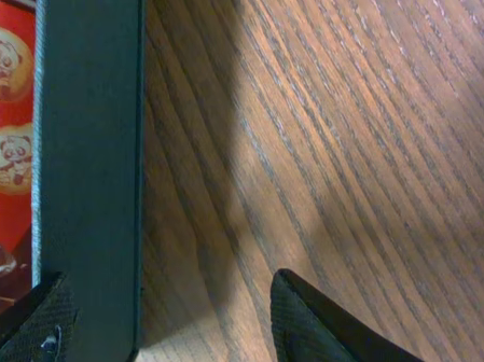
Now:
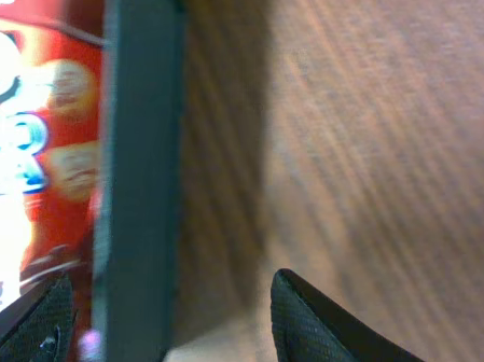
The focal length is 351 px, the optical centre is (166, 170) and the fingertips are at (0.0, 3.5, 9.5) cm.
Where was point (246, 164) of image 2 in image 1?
[213, 149]
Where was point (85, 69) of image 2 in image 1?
[15, 38]
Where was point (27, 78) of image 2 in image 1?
out of view
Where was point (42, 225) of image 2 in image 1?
out of view
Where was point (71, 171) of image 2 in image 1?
[4, 159]
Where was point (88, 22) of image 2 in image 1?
out of view
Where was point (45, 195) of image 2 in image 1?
out of view
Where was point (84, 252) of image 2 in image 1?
[22, 253]
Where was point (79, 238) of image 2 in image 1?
[17, 238]
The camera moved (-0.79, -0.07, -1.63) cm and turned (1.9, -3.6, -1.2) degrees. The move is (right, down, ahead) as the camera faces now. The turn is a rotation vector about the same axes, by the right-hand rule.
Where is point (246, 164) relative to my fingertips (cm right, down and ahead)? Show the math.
In image 1: (213, 149)
Lens distortion: small
With the camera's turn undone = (213, 149) rotated by (-1.9, 3.6, 1.2) degrees = (236, 162)
Shift in x = 236 − 246 = -10 px
Pixels from centre = 236 − 166 = 70 px
Depth = (focal length × move right − pixels from centre × move ahead) ÷ shift = (351 × (-0.79) − 70 × (-1.63)) ÷ (-10) = (-277.29 − (-114.1)) ÷ (-10) = -163.19 ÷ (-10) = 16.3 cm
Right of the camera = (x − centre x) × depth ÷ focal length = (246 − 166) × 16.3 ÷ 351 = 3.7 cm
Down from the camera = (y − centre y) × depth ÷ focal length = (164 − 170) × 16.3 ÷ 351 = -0.3 cm
From the fingertips = (right, down, depth) − fingertips = (3.7, -0.3, 16.3) − (0.0, 3.5, 9.5) = (3.7, -3.8, 6.8) cm
Between the fingers? no
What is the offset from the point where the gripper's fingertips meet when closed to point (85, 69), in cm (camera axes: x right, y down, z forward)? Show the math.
In image 1: (15, 38)
Lens distortion: small
With the camera's turn undone = (15, 38) rotated by (-1.9, 3.6, 1.2) degrees = (45, 51)
Shift in x = 45 − 85 = -40 px
Pixels from centre = 45 − 166 = -121 px
Depth = (focal length × move right − pixels from centre × move ahead) ÷ shift = (351 × (-0.79) − (-121) × (-1.63)) ÷ (-40) = (-277.29 − 197.23) ÷ (-40) = -474.52 ÷ (-40) = 11.9 cm
Right of the camera = (x − centre x) × depth ÷ focal length = (85 − 166) × 11.9 ÷ 351 = -2.7 cm
Down from the camera = (y − centre y) × depth ÷ focal length = (69 − 170) × 11.9 ÷ 351 = -3.4 cm
From the fingertips = (right, down, depth) − fingertips = (-2.7, -3.4, 11.9) − (0.0, 3.5, 9.5) = (-2.7, -6.9, 2.4) cm
Between the fingers? no
